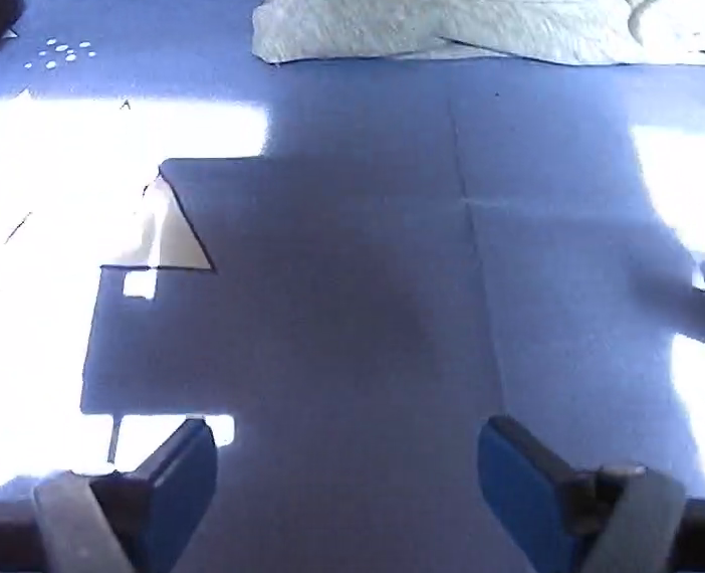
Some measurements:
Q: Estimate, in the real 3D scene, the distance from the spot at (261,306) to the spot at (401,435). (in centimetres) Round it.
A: I get 7cm.
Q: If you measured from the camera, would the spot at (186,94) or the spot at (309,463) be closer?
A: Closer: the spot at (309,463)
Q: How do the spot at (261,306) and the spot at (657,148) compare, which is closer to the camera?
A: The spot at (261,306), it seems.
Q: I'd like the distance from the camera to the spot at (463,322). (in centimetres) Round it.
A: I'd say 26cm.
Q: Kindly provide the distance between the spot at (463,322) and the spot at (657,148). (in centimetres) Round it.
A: That's roughly 15cm.
